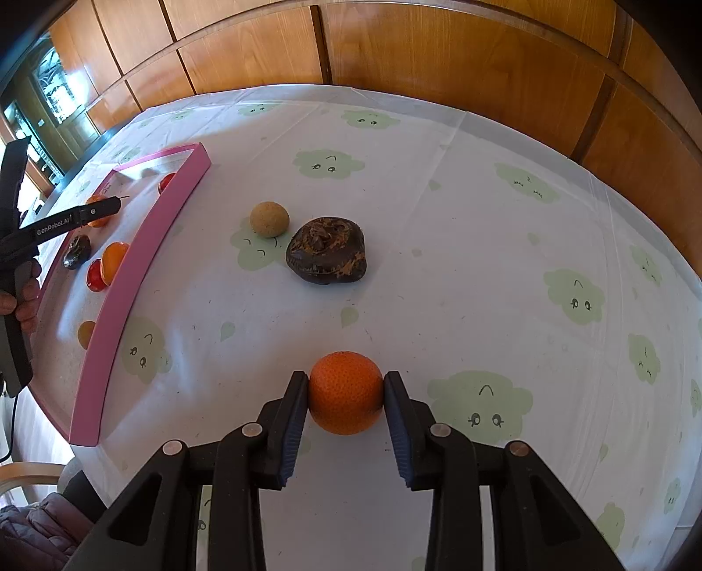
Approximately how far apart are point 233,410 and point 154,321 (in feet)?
0.317

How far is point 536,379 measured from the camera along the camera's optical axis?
0.132m

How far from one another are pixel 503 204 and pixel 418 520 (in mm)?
234

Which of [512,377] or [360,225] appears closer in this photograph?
[512,377]

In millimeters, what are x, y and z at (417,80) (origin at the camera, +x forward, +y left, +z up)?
(260, -97, 306)

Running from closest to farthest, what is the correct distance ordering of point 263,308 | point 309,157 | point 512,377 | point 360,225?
point 512,377
point 263,308
point 360,225
point 309,157

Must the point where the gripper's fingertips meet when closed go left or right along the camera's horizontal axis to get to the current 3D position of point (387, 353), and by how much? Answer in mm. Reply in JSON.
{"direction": "right", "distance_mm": 22}

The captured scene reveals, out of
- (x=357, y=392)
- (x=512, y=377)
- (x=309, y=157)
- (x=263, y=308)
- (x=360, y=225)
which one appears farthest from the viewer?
(x=309, y=157)

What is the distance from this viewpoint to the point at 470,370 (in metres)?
0.139

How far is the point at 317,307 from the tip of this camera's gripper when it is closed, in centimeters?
5.2

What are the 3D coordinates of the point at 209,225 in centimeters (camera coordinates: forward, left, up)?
(20.0, 11.5, 6.9)

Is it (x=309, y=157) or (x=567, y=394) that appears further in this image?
(x=309, y=157)

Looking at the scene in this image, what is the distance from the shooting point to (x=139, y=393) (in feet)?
0.471

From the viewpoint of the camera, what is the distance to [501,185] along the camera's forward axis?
195 millimetres

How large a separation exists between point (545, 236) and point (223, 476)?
24.9cm

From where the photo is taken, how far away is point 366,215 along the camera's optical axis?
0.189m

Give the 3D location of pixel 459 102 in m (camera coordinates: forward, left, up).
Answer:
(0.260, -0.152, 0.272)

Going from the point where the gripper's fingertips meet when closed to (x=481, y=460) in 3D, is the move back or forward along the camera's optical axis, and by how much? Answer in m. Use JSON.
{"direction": "back", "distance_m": 0.064}

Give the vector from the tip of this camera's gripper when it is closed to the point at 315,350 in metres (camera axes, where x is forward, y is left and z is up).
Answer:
(0.023, 0.018, 0.012)

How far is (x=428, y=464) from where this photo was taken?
0.217 ft

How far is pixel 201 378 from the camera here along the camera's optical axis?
0.486 ft

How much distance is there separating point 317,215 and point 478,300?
128 millimetres

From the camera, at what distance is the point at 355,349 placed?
0.493 ft

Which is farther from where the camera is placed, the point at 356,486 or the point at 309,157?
the point at 309,157

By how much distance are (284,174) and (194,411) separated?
0.663 feet

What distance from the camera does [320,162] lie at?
220mm

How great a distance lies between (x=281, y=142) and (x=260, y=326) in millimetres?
200
